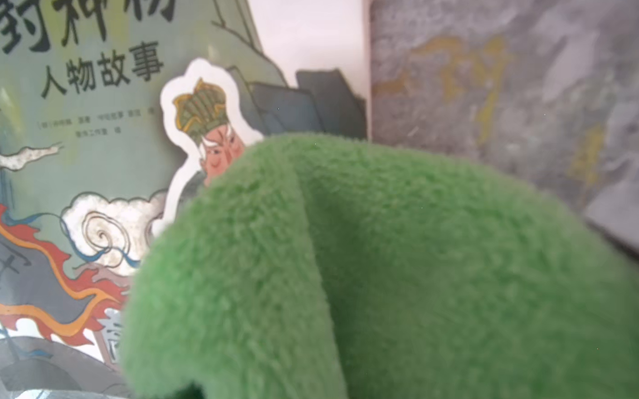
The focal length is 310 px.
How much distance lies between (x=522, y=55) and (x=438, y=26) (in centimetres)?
1.8

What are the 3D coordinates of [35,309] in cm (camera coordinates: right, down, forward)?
(-13.6, 4.9, 12.6)

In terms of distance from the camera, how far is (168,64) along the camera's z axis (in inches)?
3.34

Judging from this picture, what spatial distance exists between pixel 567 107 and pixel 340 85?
4.6cm

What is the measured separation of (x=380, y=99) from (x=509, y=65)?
26mm

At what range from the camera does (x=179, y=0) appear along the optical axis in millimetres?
80

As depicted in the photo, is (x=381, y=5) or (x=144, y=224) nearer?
(x=381, y=5)

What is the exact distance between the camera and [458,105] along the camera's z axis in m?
0.07

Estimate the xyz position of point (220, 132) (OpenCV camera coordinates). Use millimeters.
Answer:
(-29, -18, 86)

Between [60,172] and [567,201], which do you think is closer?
[567,201]

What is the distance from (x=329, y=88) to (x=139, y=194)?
0.237ft

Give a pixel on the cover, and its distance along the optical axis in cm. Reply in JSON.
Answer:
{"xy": [80, 136], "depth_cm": 9.8}

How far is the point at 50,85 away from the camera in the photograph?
0.311 ft

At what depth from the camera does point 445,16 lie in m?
0.07

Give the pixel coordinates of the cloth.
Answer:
(411,300)

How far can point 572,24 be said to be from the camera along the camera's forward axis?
0.222 feet

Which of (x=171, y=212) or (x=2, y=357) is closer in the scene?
(x=171, y=212)

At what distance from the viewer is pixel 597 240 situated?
7.0 centimetres

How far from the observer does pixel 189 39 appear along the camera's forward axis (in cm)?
8.2
